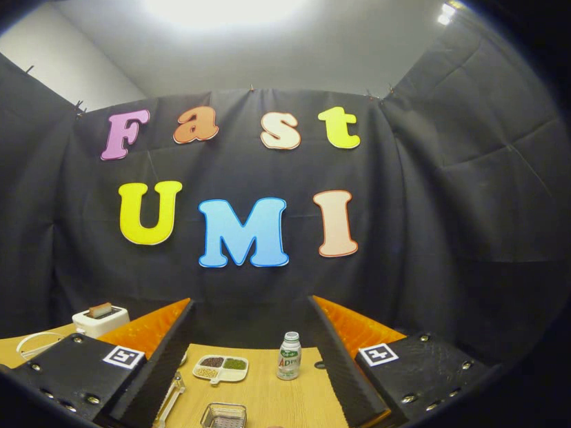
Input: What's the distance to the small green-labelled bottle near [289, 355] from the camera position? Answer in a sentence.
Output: From where the picture was taken, the small green-labelled bottle near [289, 355] is about 0.439 meters away.
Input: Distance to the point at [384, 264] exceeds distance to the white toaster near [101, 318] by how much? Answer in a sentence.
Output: The depth of the point at [384, 264] exceeds that of the white toaster near [101, 318] by 0.374 meters.
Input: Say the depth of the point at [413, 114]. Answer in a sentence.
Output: From where the picture was taken, the point at [413, 114] is about 0.764 meters away.
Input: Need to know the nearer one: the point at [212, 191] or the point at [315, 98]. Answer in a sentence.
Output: From the camera's viewpoint, the closer of the point at [212, 191] and the point at [315, 98] is the point at [212, 191].
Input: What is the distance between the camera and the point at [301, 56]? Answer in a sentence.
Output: The range from the camera to the point at [301, 56] is 1.412 meters.
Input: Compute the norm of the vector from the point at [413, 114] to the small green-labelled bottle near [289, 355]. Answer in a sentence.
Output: A straight line from the point at [413, 114] to the small green-labelled bottle near [289, 355] would be 1.076 meters long.
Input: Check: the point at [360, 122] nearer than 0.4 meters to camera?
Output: No
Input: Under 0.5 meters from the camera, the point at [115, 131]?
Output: No
